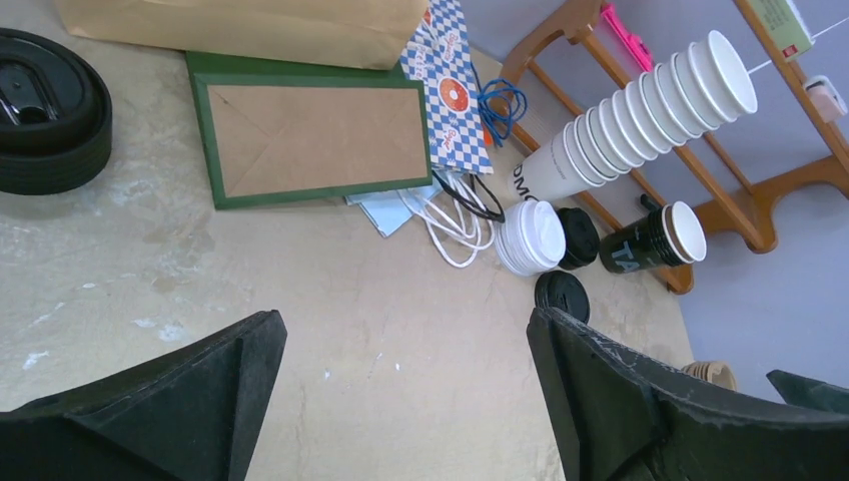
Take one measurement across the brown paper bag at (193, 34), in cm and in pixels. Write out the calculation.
True size ≈ 27.2 cm
Opposite edges: (73, 34), (411, 34)
Size in pixels = 411 − 73 = 338 px
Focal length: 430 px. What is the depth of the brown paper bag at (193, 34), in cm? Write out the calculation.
Distance = focal length × true size ÷ size in pixels = 430 × 27.2 ÷ 338 = 34.6 cm
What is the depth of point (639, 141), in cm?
45.5
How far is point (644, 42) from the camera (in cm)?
67.3
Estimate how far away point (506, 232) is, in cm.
52.5
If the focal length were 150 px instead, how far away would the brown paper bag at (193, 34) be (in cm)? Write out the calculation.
Distance = focal length × true size ÷ size in pixels = 150 × 27.2 ÷ 338 = 12.1 cm
